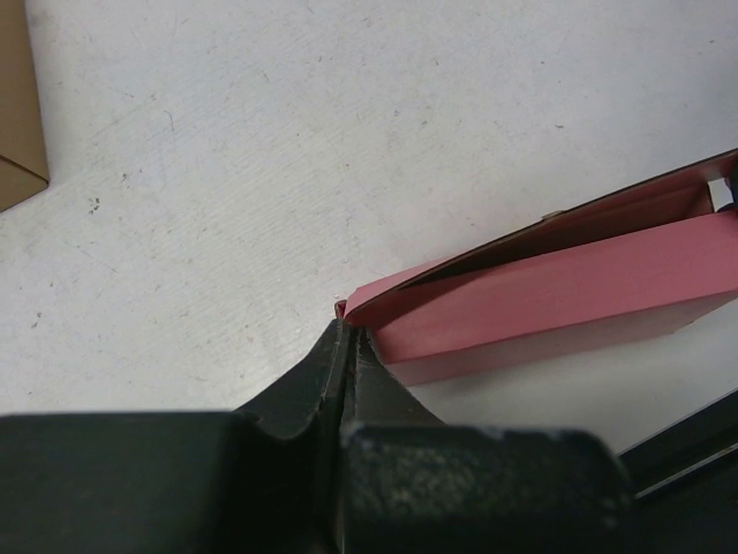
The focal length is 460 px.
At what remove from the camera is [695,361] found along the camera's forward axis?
0.635ft

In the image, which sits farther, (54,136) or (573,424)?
(54,136)

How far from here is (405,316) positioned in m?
0.138

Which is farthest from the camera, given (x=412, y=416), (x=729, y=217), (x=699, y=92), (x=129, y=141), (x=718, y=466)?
(x=129, y=141)

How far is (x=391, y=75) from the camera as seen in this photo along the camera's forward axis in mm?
258

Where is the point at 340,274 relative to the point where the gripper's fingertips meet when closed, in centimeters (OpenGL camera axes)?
(-0.8, 2.1, -8.7)

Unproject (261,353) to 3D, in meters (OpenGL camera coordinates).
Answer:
(-0.055, -0.037, -0.236)

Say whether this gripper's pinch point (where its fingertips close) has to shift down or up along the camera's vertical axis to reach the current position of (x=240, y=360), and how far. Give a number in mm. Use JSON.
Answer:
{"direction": "down", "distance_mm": 24}

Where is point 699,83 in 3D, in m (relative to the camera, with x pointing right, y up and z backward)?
(0.163, 0.097, -0.220)

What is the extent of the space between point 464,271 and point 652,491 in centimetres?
13.3

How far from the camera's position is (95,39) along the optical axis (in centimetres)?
31.5

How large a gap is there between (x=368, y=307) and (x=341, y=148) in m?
0.143

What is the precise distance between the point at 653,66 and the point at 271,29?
0.718 feet

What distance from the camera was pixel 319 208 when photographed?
24.8cm

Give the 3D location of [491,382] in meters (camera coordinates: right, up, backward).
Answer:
(0.058, -0.046, -0.210)

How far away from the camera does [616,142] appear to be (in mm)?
222

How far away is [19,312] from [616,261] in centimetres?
32.0

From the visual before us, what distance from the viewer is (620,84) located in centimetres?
22.8

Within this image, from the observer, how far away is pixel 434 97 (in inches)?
9.80

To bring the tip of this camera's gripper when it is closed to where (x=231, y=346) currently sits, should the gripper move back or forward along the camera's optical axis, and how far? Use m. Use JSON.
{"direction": "forward", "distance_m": 0.091}

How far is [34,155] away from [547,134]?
30.9 cm

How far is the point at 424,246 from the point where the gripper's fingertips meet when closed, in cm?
9.5

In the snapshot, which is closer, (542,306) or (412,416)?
(412,416)

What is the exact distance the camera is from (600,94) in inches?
9.02

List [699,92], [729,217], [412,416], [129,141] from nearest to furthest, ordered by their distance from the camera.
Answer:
[412,416] → [729,217] → [699,92] → [129,141]

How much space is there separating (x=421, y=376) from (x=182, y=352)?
0.134 m

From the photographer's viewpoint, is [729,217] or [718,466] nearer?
[729,217]
